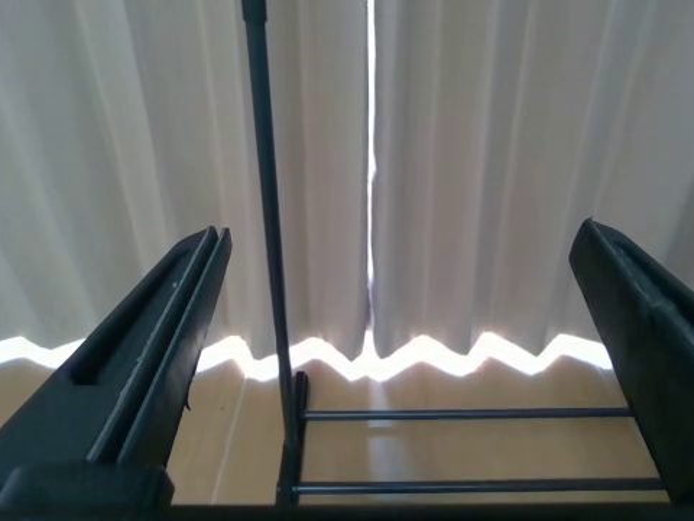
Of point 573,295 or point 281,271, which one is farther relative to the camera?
point 573,295

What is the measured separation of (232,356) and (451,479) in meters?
0.553

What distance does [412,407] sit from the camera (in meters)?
0.998

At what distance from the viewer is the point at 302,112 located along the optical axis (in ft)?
2.803

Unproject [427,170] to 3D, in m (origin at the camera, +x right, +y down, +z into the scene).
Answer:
(0.152, -0.171, 0.886)

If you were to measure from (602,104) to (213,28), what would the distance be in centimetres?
67.6

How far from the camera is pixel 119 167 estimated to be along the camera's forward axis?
0.923 metres

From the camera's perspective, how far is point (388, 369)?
1.073 m

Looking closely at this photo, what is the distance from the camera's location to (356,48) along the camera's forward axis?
783mm

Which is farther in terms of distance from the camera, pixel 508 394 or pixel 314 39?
pixel 508 394

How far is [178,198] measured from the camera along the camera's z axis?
3.084 ft

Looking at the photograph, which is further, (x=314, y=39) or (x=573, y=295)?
(x=573, y=295)

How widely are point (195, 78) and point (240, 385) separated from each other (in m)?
0.626

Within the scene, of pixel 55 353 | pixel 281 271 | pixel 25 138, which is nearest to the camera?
pixel 281 271

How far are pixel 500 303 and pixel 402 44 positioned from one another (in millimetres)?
580

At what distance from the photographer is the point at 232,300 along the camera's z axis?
107.5 centimetres

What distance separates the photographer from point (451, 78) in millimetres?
807

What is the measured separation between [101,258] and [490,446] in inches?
35.02

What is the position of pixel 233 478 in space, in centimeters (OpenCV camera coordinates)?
(-20.5, 39.4, 85.2)

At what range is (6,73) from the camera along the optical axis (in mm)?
834

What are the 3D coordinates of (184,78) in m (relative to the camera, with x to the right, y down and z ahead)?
(-0.283, -0.316, 0.827)

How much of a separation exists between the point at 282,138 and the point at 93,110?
1.137 ft

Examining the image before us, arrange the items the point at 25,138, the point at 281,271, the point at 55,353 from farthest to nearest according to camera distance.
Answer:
the point at 55,353 → the point at 25,138 → the point at 281,271
